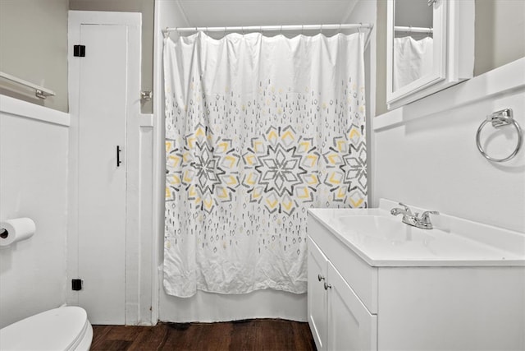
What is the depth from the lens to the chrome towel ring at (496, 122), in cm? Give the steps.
Edges: (499, 110), (499, 163)
Physical size across the view ≈ 17.0 cm
Apparent size = 163 − 110 = 53 px
Focal length ≈ 280 px
Distance from the camera = focal length × physical size ÷ apparent size = 280 × 17.0 ÷ 53 = 89.8 cm
